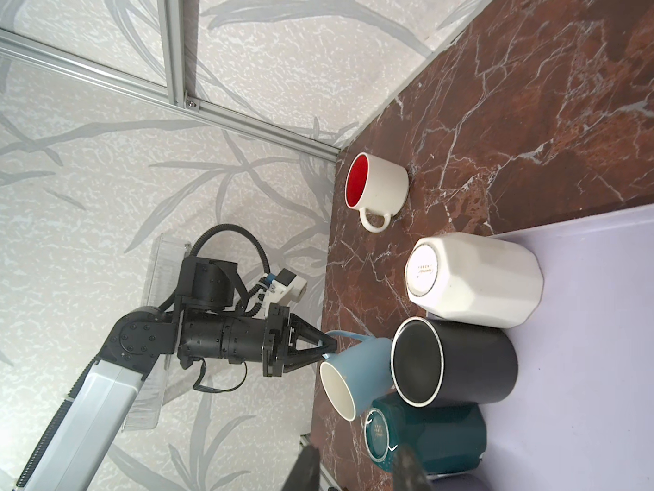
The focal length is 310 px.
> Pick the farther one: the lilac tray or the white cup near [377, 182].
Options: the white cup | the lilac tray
the white cup
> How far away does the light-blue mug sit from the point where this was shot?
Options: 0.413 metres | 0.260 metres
0.413 metres
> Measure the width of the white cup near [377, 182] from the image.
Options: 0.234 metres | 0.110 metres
0.110 metres
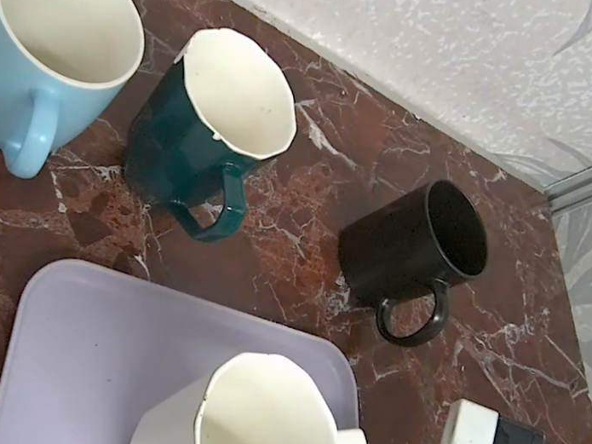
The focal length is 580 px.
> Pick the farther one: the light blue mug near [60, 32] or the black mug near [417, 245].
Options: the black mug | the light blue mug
the black mug
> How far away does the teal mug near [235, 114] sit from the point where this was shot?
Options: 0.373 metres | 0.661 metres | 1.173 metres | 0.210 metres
0.373 metres
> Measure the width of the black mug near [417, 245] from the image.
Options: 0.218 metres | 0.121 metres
0.121 metres
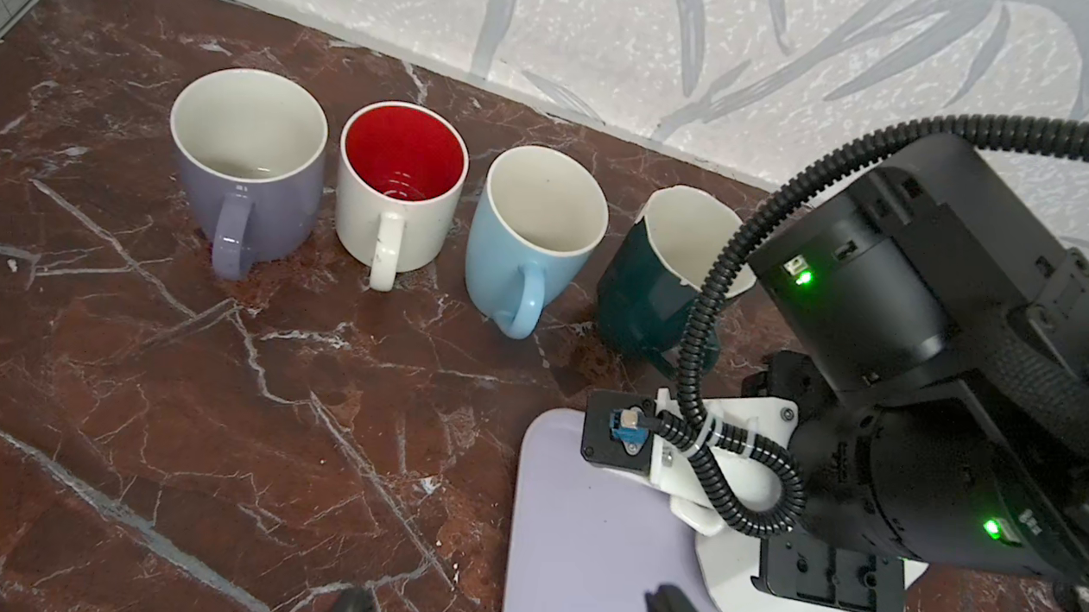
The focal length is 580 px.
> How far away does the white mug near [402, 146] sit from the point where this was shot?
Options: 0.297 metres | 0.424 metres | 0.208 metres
0.424 metres
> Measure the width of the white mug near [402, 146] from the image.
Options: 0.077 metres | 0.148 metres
0.077 metres
